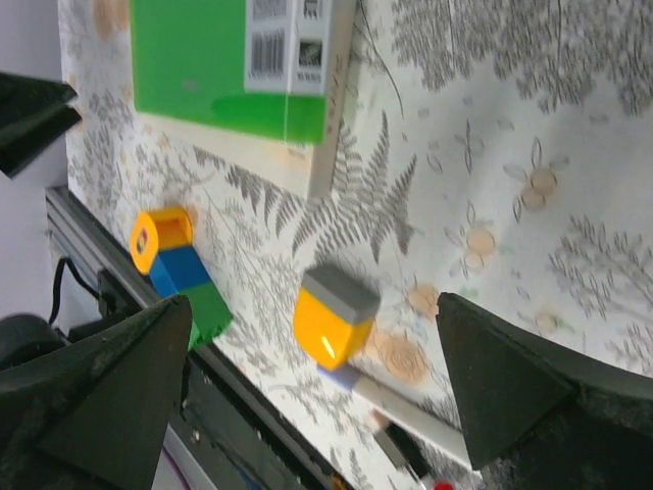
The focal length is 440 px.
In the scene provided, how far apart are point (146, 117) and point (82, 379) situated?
34.3 centimetres

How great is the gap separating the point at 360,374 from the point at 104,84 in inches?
14.70

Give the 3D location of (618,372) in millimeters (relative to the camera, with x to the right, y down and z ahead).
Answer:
(55, 24, 83)

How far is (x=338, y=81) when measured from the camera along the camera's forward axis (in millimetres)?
224

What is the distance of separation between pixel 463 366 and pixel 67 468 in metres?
0.097

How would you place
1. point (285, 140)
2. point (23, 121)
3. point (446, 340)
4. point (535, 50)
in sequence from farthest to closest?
point (23, 121) → point (285, 140) → point (535, 50) → point (446, 340)

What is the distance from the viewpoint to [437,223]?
0.690 ft

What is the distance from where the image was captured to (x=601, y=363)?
0.088 metres

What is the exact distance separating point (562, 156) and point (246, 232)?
20.9 cm

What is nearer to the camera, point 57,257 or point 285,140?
point 285,140

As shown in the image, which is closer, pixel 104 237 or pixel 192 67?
pixel 192 67

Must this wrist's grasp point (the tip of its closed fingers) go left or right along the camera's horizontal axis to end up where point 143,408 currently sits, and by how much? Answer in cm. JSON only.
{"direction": "left", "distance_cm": 4.1}

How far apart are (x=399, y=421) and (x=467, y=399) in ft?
0.419

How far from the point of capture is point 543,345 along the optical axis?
96mm

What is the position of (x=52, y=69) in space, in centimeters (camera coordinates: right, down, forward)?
(-36.2, -23.1, 57.1)

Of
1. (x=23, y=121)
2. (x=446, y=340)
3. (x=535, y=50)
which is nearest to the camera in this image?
(x=446, y=340)

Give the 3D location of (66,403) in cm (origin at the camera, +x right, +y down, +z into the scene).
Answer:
(-4.5, 2.8, 7.5)

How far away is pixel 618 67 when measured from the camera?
15.1cm

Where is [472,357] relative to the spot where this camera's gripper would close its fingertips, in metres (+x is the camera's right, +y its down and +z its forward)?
(0.043, 0.010, -0.033)

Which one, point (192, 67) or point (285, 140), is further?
point (192, 67)

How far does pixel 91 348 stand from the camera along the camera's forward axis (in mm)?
93

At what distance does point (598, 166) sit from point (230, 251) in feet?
0.814

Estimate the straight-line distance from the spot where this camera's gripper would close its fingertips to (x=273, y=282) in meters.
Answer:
0.161

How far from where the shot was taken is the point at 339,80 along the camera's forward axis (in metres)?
0.224

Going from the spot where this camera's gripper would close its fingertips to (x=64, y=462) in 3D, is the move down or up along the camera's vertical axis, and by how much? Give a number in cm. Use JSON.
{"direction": "down", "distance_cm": 1.8}

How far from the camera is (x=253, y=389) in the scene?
360mm

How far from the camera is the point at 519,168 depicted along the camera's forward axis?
180 millimetres
